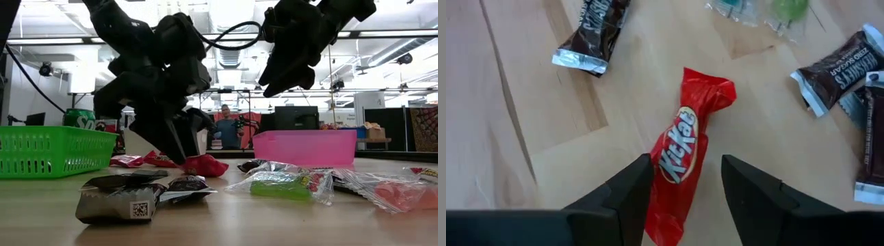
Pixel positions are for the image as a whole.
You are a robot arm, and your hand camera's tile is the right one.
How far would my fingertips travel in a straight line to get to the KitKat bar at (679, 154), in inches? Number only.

0.6

